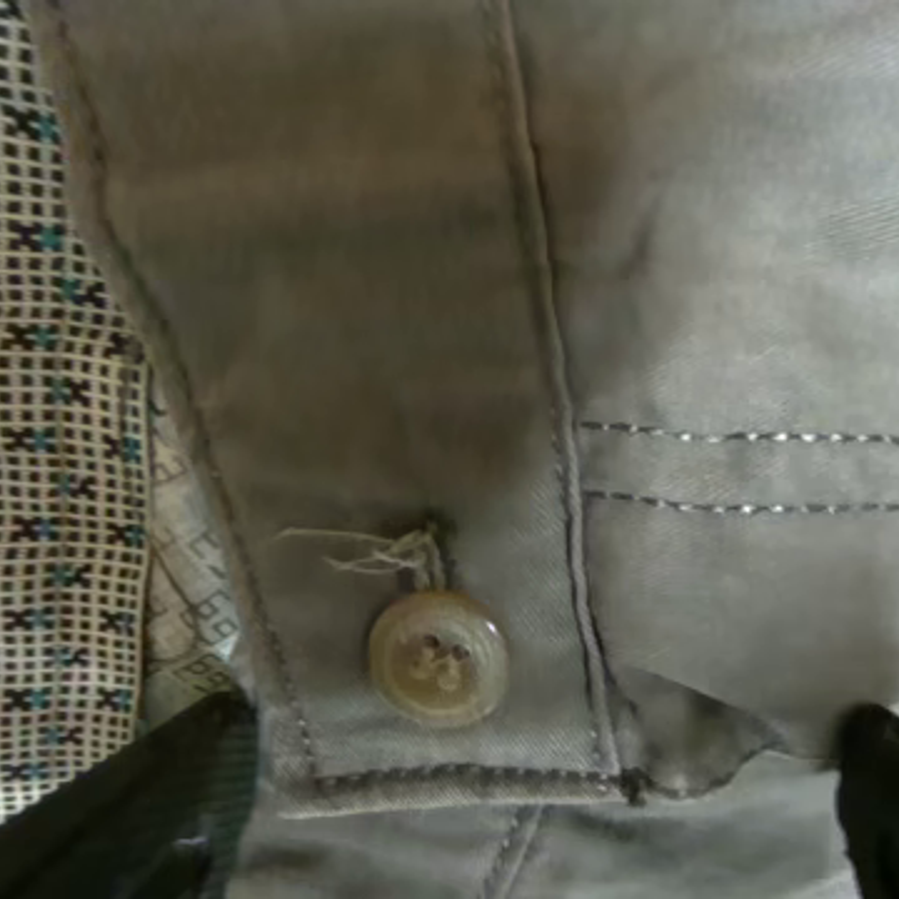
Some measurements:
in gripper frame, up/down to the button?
Up by 0.4 in
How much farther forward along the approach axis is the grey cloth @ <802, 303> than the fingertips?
0.6 in
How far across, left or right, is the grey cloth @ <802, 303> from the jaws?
Right by 1.1 in
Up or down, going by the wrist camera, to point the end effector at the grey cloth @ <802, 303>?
Up
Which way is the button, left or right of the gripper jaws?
Left
